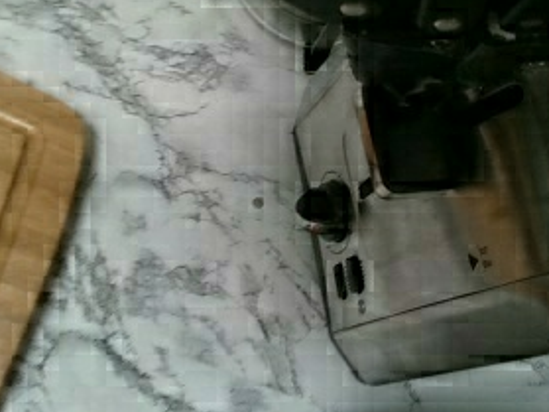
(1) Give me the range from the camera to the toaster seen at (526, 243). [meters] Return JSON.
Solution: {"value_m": 0.175}
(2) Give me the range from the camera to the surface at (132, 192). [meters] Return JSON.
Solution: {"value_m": 0.310}
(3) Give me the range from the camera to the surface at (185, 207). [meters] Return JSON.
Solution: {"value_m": 0.315}
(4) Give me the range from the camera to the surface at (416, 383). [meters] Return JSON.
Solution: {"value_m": 0.323}
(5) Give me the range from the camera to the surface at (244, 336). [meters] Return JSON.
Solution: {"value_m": 0.305}
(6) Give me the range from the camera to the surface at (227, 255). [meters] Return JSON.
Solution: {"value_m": 0.314}
